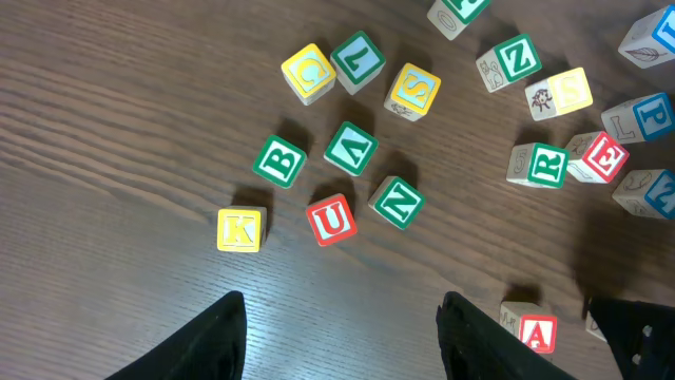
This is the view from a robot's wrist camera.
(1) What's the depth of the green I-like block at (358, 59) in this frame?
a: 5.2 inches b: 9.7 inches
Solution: b
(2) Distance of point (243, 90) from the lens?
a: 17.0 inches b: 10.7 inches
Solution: b
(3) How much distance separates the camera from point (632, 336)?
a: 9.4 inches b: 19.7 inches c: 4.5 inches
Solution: a
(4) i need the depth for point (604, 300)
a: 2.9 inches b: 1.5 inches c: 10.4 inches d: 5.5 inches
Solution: c
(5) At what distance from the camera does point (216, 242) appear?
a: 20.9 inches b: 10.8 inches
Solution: b
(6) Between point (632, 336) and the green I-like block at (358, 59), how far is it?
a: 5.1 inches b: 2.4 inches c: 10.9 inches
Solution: c
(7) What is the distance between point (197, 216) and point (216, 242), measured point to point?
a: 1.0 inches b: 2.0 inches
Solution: a
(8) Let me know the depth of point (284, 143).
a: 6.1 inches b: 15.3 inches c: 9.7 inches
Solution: c
